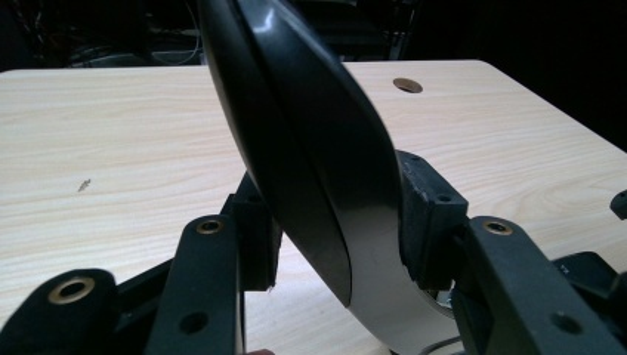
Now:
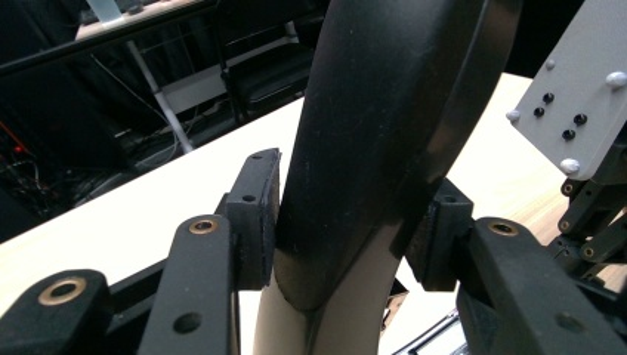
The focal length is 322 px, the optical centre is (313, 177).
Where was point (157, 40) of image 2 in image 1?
out of view
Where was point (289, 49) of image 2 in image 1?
[344, 9]
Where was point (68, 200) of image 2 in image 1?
[66, 57]
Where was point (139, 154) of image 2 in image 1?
[152, 44]
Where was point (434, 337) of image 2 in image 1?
hidden
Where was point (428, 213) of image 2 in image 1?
on the gripper
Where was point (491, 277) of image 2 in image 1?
on the gripper
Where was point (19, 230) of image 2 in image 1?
[12, 64]
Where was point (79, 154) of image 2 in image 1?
[94, 15]
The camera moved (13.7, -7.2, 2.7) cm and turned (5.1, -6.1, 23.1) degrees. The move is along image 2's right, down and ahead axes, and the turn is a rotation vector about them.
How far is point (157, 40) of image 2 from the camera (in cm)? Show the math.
Same point in image 1: out of view, so can't triangulate
Depth by eye: about 174.4 cm
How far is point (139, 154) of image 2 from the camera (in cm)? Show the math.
Same point in image 1: (152, 44)
Lens distortion: small
Corrected for the turn = (152, 44) rotated by (-5.1, 6.1, -23.1) degrees = (165, 143)
Disparity in x = 165 - 139 = 26 px
Pixels from centre = 165 - 313 = -148 px
Depth = (focal length * move right - pixels from centre * move ahead) / disparity = (322 * 13.7 - (-148) * 2.7) / 26 = (4411.4 - (-399.6)) / 26 = 4811 / 26 = 185.0 cm
